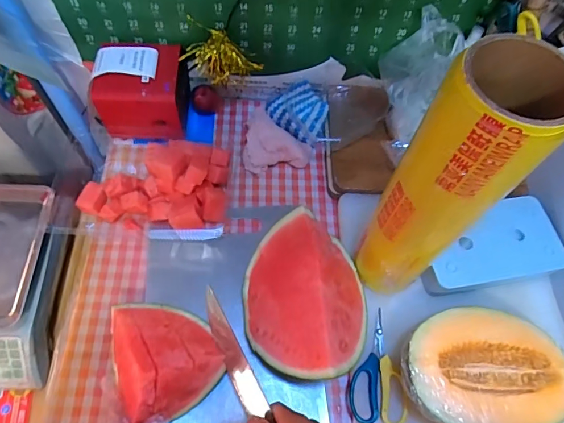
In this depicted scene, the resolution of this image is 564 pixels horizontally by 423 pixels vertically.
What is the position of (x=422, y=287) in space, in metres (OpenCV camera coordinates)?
(0.199, 0.109, 0.582)

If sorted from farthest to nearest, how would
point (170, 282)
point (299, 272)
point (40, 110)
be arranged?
point (40, 110) → point (170, 282) → point (299, 272)

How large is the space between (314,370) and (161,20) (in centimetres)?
54.4

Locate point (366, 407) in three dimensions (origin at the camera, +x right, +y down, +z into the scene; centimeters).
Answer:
(10.4, 24.1, 50.2)

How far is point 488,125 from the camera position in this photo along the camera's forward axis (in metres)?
0.28

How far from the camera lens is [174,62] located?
0.63 metres

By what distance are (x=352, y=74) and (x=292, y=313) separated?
0.45m

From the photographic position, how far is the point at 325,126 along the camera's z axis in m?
0.72

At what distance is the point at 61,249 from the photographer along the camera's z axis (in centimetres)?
70.7

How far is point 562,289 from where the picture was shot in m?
0.60

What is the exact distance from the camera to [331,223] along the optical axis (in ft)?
2.15

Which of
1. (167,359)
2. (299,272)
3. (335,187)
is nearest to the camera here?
(167,359)

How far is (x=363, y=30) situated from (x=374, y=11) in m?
0.04

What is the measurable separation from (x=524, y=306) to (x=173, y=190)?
0.55 meters

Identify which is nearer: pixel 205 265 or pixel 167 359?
pixel 167 359

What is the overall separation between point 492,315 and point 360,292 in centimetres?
16.8

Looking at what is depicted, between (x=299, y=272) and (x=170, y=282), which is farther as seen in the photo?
(x=170, y=282)

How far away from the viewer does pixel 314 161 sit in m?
0.71

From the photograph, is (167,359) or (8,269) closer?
(167,359)

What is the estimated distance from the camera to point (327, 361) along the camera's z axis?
1.447ft

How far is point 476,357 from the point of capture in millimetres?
482

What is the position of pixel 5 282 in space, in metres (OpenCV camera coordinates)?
(-0.419, 0.108, 0.619)

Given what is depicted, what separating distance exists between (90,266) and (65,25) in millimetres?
373
